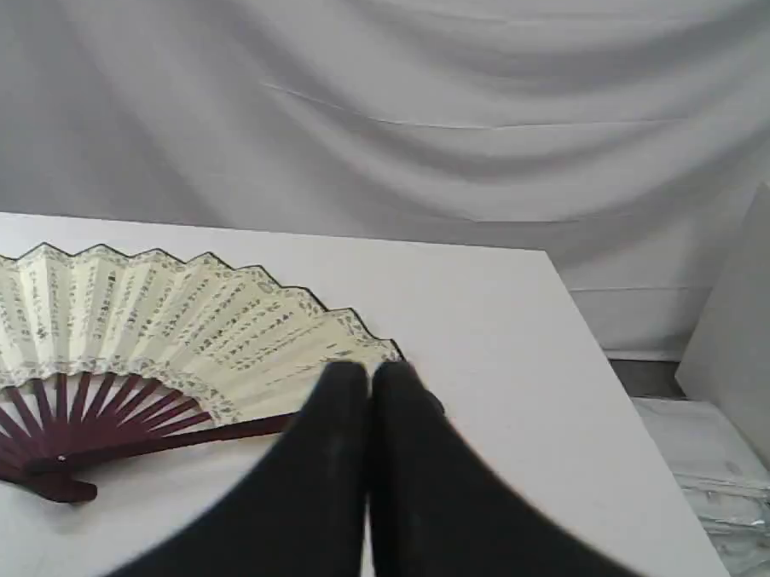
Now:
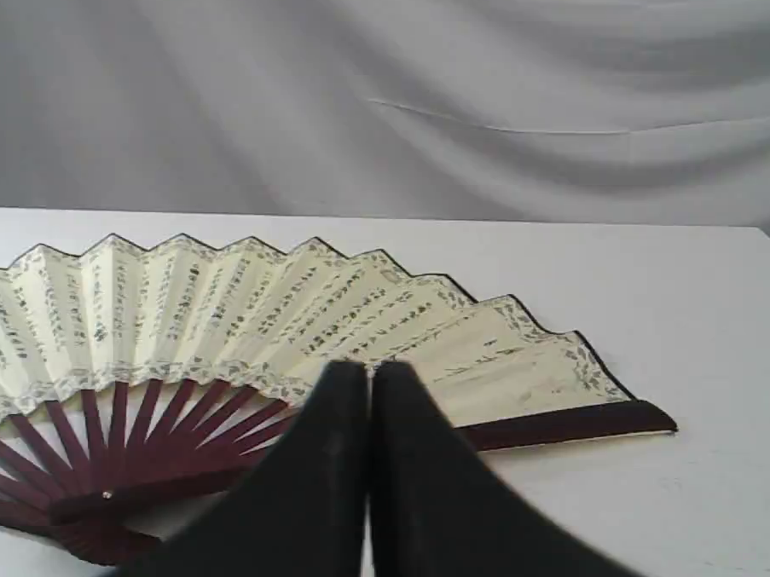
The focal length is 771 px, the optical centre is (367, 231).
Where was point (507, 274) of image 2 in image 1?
[353, 287]
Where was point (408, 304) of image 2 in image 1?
[276, 313]
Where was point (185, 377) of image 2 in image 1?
[108, 371]
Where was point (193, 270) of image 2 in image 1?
[111, 277]
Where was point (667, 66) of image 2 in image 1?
[525, 75]
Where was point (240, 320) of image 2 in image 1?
[148, 322]
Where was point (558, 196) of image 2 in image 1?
[429, 179]
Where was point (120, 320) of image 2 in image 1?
[56, 322]
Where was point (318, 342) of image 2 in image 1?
[207, 344]
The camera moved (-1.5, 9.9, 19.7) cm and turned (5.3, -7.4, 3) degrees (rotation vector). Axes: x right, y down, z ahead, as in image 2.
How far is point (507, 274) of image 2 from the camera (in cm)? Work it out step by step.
In image 1: (353, 287)
Lens distortion: small
With the camera's turn undone = (353, 287) rotated by (-5.3, 7.4, -3) degrees = (458, 358)
Disparity in y = 358 - 274 = 84 px
Pixels from centre = 358 - 231 = 127 px
Depth = (focal length * move down - pixels from centre * move ahead) / disparity = (771 * 9.9 - 127 * 19.7) / 84 = (7632.9 - 2501.9) / 84 = 5131 / 84 = 61.1 cm
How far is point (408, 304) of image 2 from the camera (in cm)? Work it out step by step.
In image 1: (276, 313)
Lens distortion: small
With the camera's turn undone = (276, 313) rotated by (-5.3, 7.4, -3) degrees = (382, 387)
Disparity in y = 387 - 304 = 83 px
Pixels from centre = 387 - 231 = 156 px
Depth = (focal length * move down - pixels from centre * move ahead) / disparity = (771 * 9.9 - 156 * 19.7) / 83 = (7632.9 - 3073.2) / 83 = 4559.7 / 83 = 54.9 cm
